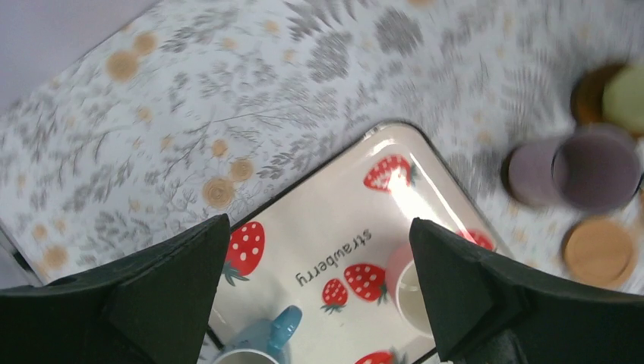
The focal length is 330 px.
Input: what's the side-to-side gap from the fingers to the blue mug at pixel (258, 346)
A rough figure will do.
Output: 6 centimetres left
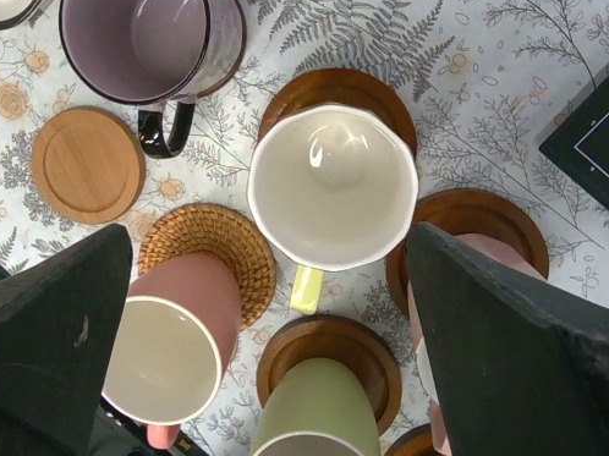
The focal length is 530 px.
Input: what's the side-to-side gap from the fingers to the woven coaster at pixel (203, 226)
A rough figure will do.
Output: 5 centimetres left
